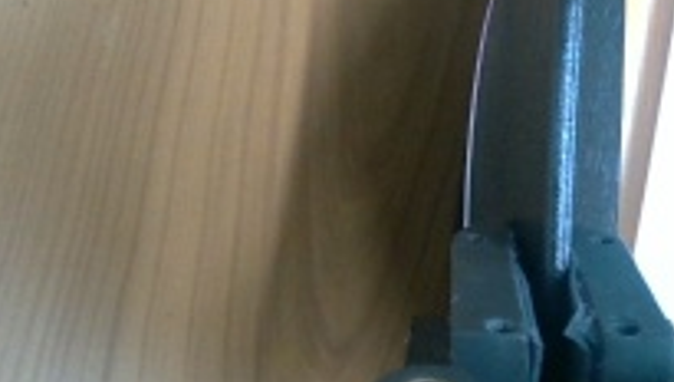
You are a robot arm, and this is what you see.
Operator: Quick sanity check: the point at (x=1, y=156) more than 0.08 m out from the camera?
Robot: yep
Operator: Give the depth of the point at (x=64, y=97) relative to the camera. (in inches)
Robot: 5.6 in
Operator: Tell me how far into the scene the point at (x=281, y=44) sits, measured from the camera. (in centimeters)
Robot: 16.9 cm
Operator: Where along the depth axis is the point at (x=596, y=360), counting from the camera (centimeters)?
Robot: 7.4 cm
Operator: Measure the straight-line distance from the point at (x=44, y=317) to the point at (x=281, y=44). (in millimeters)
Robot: 75 mm
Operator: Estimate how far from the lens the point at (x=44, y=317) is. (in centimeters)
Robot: 14.3 cm
